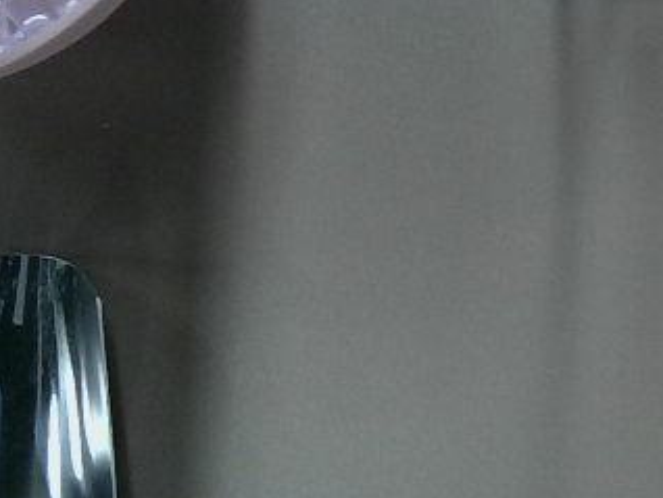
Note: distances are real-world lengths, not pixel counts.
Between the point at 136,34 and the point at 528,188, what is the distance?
0.16m

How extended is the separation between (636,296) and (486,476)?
0.287ft

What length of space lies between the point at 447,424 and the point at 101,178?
159 mm

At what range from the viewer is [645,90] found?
360 millimetres

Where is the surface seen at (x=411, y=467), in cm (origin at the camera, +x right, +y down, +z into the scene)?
(3.0, 8.2, 36.2)

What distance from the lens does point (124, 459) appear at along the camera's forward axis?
1.191ft

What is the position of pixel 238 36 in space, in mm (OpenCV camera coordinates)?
(-35, -80, 361)

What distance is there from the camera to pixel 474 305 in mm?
361

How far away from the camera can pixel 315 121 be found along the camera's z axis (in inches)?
14.21

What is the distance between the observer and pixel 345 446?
362mm

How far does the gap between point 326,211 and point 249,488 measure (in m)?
0.11

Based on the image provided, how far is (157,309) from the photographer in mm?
362

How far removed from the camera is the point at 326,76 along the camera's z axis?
1.183 feet

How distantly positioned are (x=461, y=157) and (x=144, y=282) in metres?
0.13

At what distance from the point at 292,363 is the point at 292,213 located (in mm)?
56

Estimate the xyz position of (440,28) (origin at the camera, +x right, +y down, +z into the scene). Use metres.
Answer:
(0.041, -0.083, 0.360)

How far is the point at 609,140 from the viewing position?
14.17 inches

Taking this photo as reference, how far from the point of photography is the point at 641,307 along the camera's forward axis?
360 millimetres
